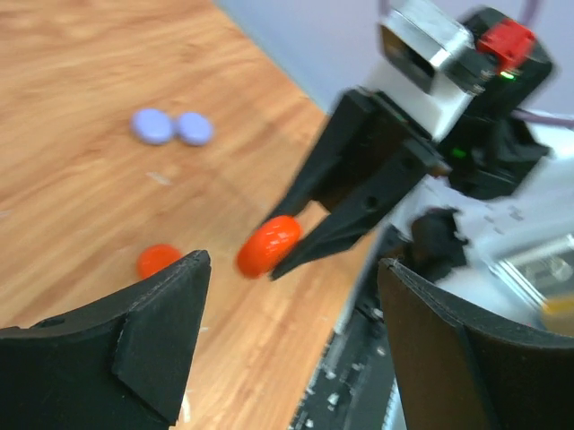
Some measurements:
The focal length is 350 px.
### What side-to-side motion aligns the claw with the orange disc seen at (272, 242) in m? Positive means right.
-0.012

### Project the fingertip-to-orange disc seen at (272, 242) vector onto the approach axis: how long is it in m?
0.041

